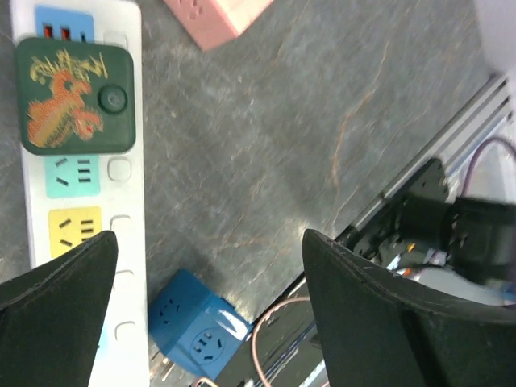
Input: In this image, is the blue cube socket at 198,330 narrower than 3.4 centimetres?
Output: No.
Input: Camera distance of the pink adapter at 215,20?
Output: Roughly 24.6 centimetres.
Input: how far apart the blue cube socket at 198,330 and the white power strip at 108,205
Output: Roughly 11.6 centimetres.
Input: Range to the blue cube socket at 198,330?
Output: Roughly 26.4 centimetres.
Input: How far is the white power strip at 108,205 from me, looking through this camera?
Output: Roughly 24.6 centimetres.
